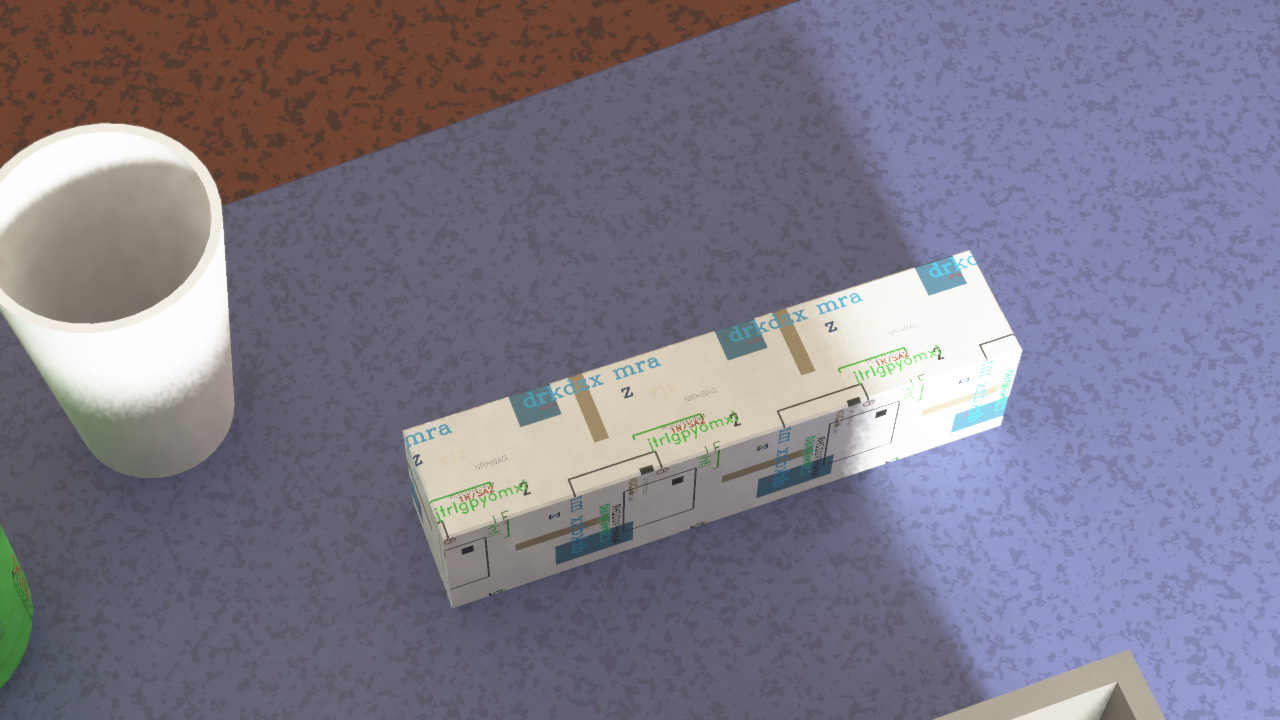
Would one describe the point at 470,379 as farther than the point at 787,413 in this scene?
Yes

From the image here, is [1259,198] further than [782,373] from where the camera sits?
Yes

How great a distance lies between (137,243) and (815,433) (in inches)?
8.26

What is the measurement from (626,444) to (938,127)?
0.186 metres

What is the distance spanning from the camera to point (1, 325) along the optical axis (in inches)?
31.20

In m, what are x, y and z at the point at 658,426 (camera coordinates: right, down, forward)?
(0.005, 0.019, 0.722)

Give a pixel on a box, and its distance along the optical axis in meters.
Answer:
[710,426], 0.722 meters

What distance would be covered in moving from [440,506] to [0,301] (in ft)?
0.441

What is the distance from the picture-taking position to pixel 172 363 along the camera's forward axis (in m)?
0.702

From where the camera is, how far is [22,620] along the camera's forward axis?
0.724 metres

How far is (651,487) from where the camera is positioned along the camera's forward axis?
2.376 ft

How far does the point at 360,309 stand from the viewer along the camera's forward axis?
31.38 inches

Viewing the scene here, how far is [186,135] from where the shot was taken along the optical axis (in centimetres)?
162.1

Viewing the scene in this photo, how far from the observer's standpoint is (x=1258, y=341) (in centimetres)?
79.5

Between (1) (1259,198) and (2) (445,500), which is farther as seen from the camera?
(1) (1259,198)

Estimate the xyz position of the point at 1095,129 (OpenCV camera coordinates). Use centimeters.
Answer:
(15.3, -7.7, 83.5)

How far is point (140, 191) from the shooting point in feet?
2.371

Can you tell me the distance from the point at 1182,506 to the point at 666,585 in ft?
0.529
